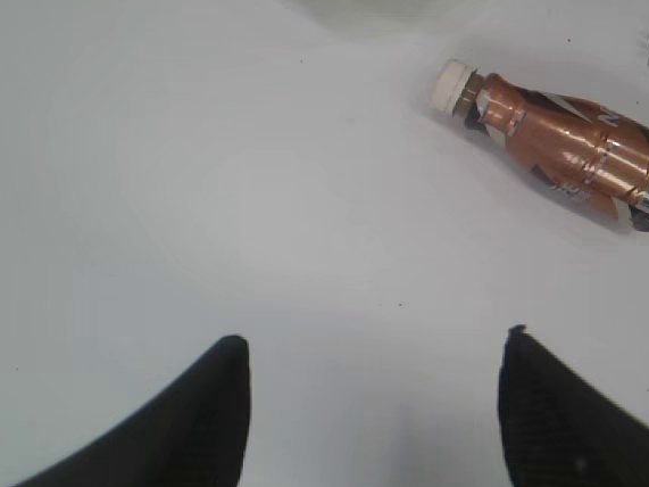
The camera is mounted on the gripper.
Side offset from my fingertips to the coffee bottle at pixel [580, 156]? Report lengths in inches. 4.9in to the right.
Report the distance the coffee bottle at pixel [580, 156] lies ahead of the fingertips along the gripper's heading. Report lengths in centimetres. 22.4cm.
